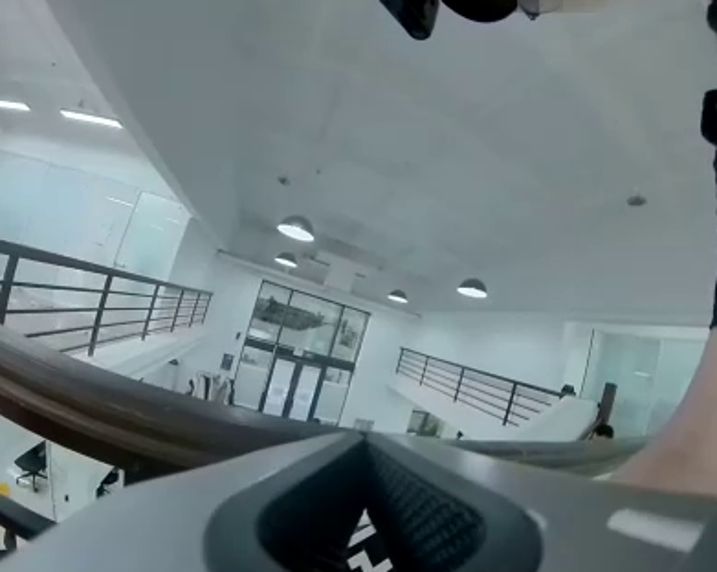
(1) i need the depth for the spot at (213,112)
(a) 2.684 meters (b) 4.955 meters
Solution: a
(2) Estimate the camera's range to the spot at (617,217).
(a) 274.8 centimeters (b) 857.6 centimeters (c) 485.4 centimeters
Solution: a
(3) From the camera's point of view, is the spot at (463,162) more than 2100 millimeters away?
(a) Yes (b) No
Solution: a
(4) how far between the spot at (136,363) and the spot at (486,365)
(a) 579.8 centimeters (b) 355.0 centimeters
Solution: a
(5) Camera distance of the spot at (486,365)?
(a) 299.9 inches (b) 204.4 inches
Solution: b
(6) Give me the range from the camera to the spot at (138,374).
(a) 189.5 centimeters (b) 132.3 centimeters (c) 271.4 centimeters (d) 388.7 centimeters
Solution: c
